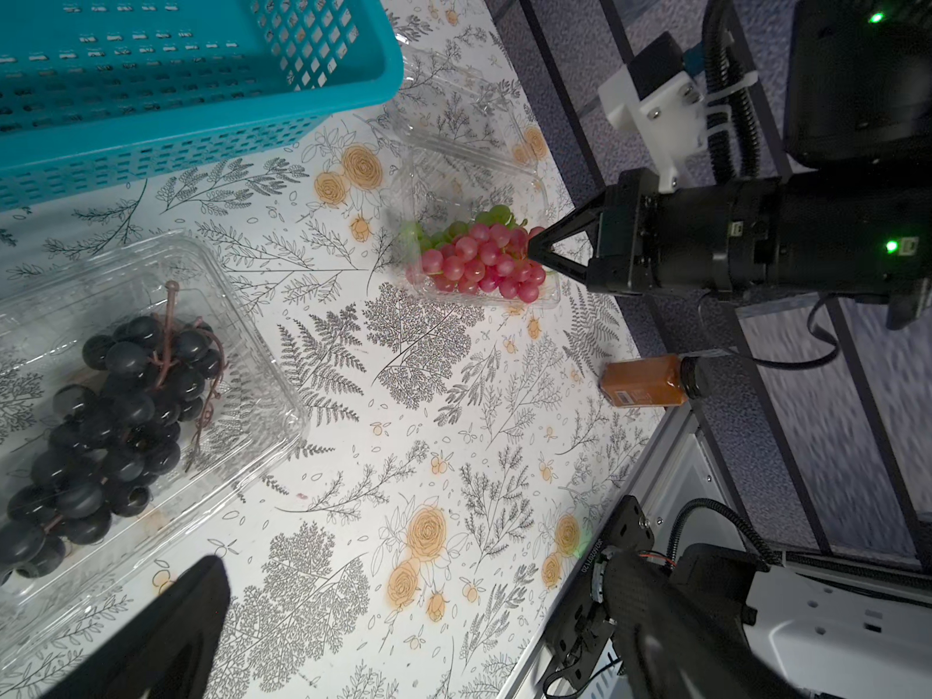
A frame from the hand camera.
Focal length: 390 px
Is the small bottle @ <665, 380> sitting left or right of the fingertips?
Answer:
right
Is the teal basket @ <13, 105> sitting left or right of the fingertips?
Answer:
left
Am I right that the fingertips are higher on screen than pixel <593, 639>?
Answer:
yes
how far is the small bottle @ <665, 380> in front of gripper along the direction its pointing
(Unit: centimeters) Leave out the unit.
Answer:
30.4
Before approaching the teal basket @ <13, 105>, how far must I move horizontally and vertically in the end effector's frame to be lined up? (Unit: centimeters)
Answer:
left: 23.3 and up: 10.2
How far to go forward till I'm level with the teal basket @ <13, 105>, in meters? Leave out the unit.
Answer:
0.201
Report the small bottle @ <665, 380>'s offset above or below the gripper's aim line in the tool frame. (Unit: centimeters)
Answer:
down: 13.4
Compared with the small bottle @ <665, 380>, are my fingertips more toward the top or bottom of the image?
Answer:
bottom
